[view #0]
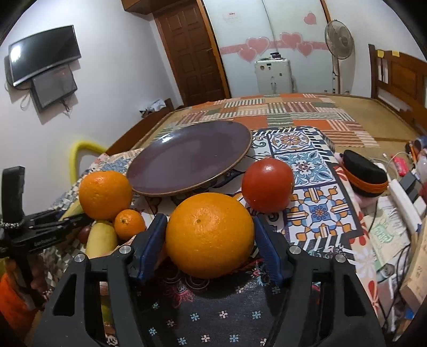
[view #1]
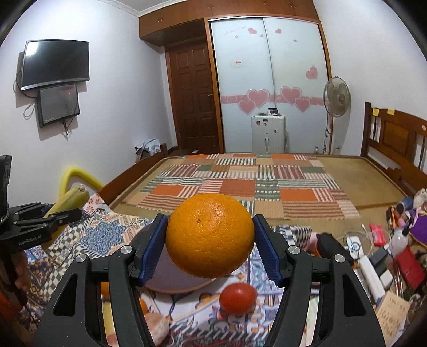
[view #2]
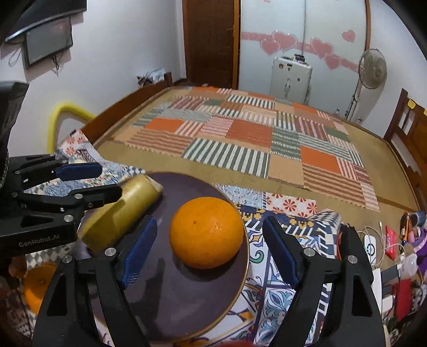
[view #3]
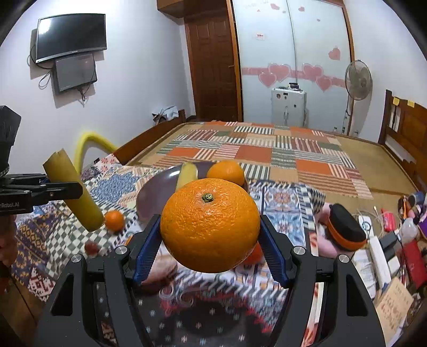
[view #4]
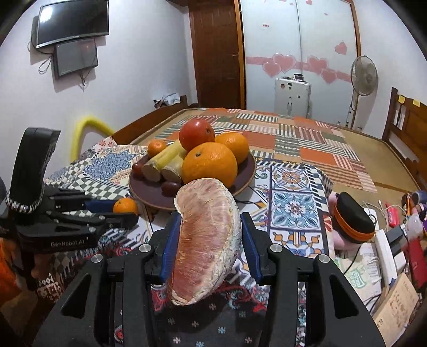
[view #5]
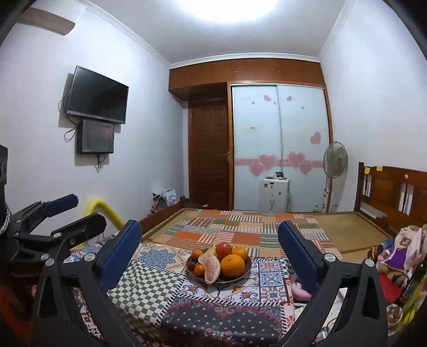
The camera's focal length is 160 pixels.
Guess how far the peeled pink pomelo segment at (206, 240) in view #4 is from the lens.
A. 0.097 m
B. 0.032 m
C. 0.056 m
A
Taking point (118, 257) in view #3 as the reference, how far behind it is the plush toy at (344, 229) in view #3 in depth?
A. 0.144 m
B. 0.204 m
B
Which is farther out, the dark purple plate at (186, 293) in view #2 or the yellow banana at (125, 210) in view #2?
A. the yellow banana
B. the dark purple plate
A
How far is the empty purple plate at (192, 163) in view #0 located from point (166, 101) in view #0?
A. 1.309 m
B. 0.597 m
A
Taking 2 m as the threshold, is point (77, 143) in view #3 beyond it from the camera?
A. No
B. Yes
A
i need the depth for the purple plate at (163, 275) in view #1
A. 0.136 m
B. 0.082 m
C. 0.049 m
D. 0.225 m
D
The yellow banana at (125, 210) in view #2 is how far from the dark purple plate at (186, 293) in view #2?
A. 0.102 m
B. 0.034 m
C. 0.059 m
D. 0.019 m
A
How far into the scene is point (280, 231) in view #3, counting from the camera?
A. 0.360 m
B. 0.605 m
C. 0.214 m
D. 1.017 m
C
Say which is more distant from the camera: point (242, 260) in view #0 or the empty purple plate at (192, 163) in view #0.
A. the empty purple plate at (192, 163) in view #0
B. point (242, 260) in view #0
A
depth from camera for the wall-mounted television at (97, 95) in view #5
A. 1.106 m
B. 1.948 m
A
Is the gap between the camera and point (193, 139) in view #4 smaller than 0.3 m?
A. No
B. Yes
B
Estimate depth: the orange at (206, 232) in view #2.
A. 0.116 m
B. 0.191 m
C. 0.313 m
A
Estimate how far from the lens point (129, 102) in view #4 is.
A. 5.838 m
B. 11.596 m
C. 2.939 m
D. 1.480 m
D
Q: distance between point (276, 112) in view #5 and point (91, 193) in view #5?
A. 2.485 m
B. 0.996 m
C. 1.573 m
A
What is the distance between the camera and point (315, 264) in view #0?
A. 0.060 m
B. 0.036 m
A
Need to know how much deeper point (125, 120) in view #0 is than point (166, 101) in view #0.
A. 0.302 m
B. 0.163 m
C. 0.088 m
A
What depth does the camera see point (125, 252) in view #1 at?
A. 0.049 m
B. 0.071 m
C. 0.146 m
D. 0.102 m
B
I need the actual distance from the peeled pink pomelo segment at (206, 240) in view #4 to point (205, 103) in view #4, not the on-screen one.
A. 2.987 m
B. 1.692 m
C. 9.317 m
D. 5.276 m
A
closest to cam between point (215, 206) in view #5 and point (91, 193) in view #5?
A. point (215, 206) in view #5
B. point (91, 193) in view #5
B
